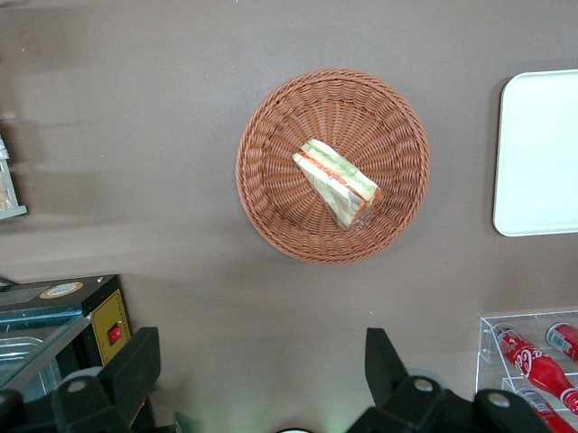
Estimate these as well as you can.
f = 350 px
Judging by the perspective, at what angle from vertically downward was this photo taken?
Roughly 12 deg

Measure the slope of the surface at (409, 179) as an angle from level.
Roughly 59 deg

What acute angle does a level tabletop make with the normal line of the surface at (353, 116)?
Roughly 89 deg

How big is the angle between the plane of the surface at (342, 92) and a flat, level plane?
Roughly 58 deg

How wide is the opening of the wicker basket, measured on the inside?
Roughly 27.4 centimetres

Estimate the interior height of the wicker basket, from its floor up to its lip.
Roughly 4.7 centimetres

